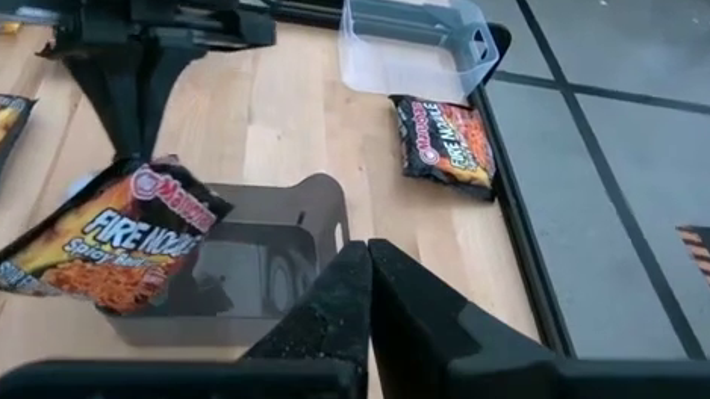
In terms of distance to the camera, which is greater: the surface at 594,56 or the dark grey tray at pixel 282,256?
surface at 594,56
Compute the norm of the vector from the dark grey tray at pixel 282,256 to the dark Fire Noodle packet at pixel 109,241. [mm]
239
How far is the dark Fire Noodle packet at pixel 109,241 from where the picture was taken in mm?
244
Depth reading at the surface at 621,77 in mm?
2495
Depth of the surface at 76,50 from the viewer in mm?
229
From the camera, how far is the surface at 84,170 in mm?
466
